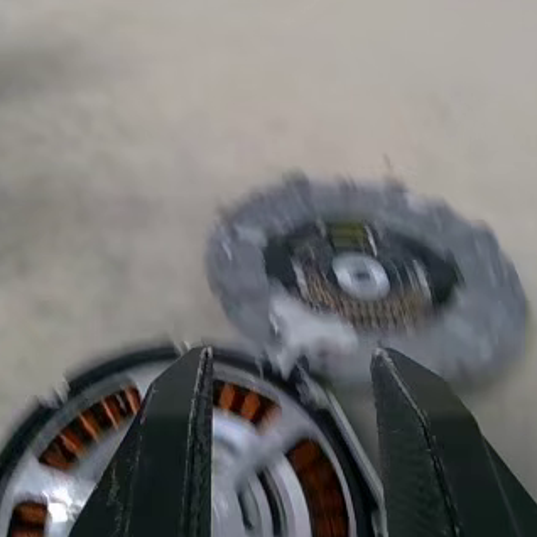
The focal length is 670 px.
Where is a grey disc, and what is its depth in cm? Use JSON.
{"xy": [326, 272], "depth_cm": 18.3}
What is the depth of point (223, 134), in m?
0.249
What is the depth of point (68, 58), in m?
0.280
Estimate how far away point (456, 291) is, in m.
0.177
